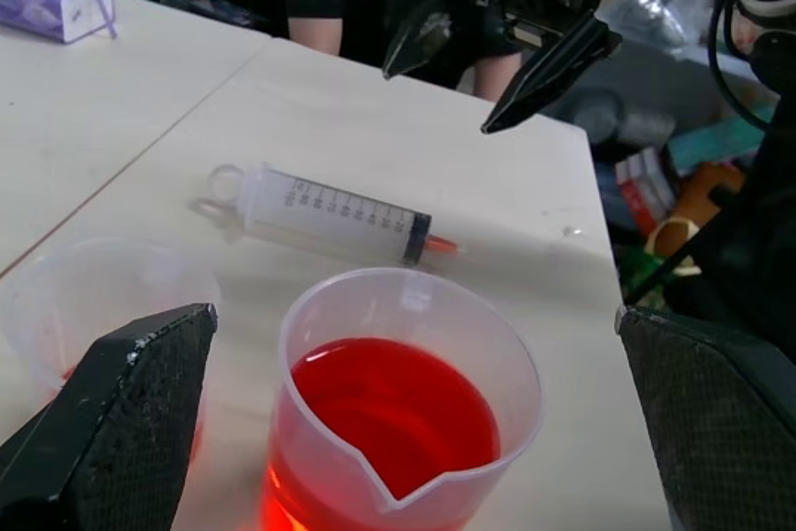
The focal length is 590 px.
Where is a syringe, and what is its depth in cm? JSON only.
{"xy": [270, 198], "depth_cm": 41.1}
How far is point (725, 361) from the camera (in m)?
0.073
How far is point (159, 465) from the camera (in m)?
0.076
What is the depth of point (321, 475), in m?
0.182
